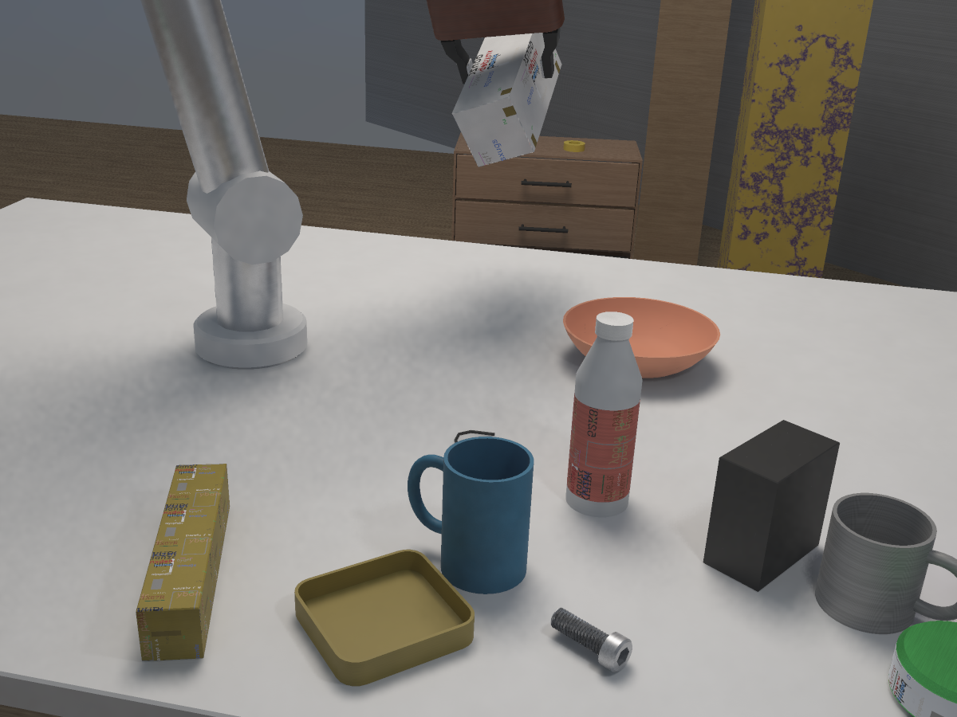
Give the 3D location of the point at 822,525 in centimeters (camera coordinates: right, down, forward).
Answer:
(28.2, 13.7, 84.7)

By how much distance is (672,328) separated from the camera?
1.213 meters

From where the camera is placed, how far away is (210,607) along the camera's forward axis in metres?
0.746

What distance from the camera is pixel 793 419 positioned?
1062 millimetres

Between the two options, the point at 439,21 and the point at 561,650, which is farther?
the point at 439,21

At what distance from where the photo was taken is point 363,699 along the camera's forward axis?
2.219ft

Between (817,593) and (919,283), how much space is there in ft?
11.042

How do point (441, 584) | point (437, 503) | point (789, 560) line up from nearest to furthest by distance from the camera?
point (441, 584) → point (789, 560) → point (437, 503)

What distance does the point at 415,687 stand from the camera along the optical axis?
2.258 ft

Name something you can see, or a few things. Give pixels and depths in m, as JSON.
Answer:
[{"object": "mug", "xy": [480, 511], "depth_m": 0.751}]

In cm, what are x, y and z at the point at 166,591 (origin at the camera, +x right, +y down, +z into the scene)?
(-21.2, 15.9, 70.2)

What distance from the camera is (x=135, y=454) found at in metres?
0.949

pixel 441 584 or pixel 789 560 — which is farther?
pixel 789 560

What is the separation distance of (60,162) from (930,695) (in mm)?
5115

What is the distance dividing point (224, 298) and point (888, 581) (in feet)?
2.357

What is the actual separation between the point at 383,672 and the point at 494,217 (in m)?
2.257

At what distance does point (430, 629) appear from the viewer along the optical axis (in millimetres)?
737

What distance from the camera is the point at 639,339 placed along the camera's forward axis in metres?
1.218
